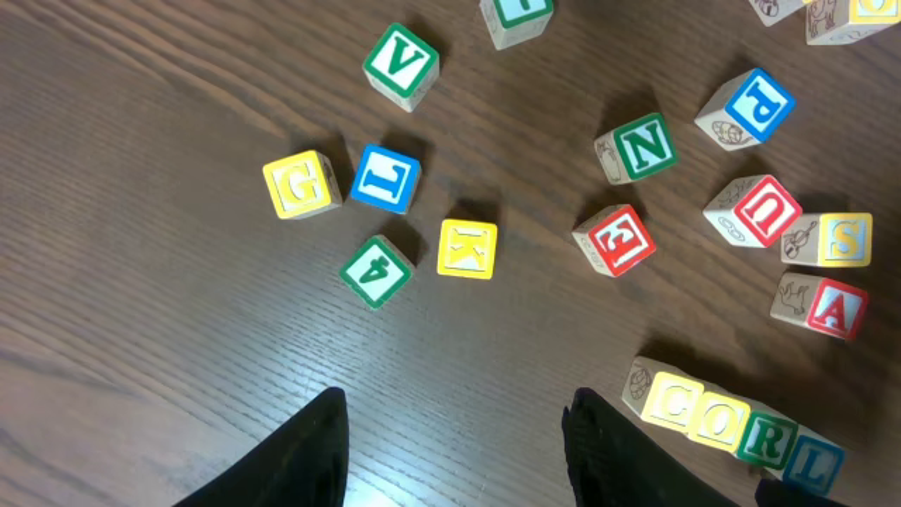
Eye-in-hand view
Is the yellow block at pixel <468, 247> too broad to fit between fingers with a 2 cm opening?
[A] No [B] Yes
[B]
At a 1.4 cm opening, is the green-lettered block at pixel <376, 272> too wide for the gripper fingers?
[A] Yes [B] No
[A]
i want the green-lettered block at pixel <376, 272> where the yellow block at pixel <468, 247> is. how far left/right, up/down and forward/back in camera terms?
[A] left 4.9 cm, up 1.4 cm, forward 0.0 cm [B] right 4.9 cm, up 1.4 cm, forward 0.0 cm
[B]
